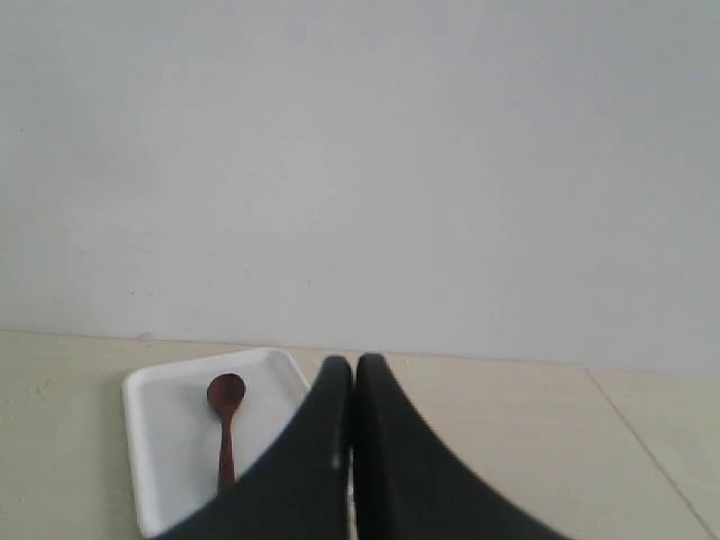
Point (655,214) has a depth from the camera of 0.680 meters.
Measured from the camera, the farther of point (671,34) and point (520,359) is point (520,359).
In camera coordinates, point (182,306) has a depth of 0.720 meters.
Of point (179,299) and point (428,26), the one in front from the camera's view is point (428,26).
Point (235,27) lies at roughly 0.586 meters from the camera.
